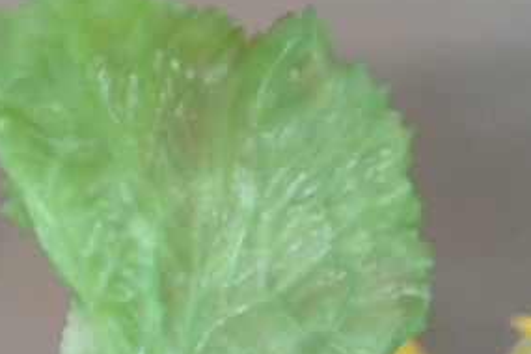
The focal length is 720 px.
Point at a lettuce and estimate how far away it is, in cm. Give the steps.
Pixel: (207, 177)
Edge pixels: (73, 301), (417, 218)
Apparent span = √((417 - 73)² + (301 - 218)²) = 354 px
True span ≈ 6.9 cm
Distance from the camera = focal length × true span / apparent span = 720 × 6.9 / 354 = 14.0 cm
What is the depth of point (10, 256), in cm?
45.1
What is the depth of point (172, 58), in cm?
12.9
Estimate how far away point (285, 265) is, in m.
0.14
